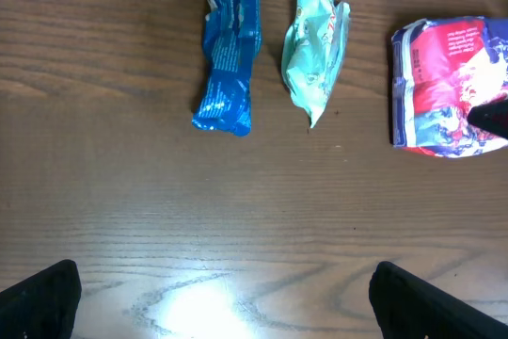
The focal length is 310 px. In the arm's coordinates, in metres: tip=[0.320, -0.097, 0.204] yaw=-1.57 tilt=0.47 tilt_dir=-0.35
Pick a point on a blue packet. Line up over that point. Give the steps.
Blue packet: at (232, 41)
Going straight down, the gripper lands at: (186, 200)
Offset right in the image ≈ 0.039 m
Offset up in the image ≈ 0.148 m
Image right, in the arm's axes = (cos(yaw), sin(yaw)) = (cos(-1.57), sin(-1.57)) = (0.001, -1.000)
Image up, in the arm's axes = (-sin(yaw), cos(yaw)) = (1.000, 0.001)
Move = offset right × image right + offset up × image up = 0.039 × (0.001, -1.000) + 0.148 × (1.000, 0.001) = (0.148, -0.039) m
New position = tip + move = (0.320, -0.097) + (0.148, -0.039) = (0.468, -0.136) m
Distance to move = √(0.148² + (-0.039)²) = 0.153 m
Lined up before the move (within 0.02 m)? 0.153 ≥ 0.02, so no
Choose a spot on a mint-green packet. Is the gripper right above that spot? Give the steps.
Mint-green packet: at (318, 31)
Going straight down, the gripper lands at: (186, 200)
Offset right in the image ≈ 0.118 m
Offset up in the image ≈ 0.160 m
Image right, in the arm's axes = (cos(yaw), sin(yaw)) = (cos(-1.57), sin(-1.57)) = (0.001, -1.000)
Image up, in the arm's axes = (-sin(yaw), cos(yaw)) = (1.000, 0.001)
Move = offset right × image right + offset up × image up = 0.118 × (0.001, -1.000) + 0.160 × (1.000, 0.001) = (0.160, -0.118) m
New position = tip + move = (0.320, -0.097) + (0.160, -0.118) = (0.480, -0.215) m
Distance to move = √(0.160² + (-0.118)²) = 0.199 m
Lined up (within 0.02 m)? 0.199 ≥ 0.02, so no
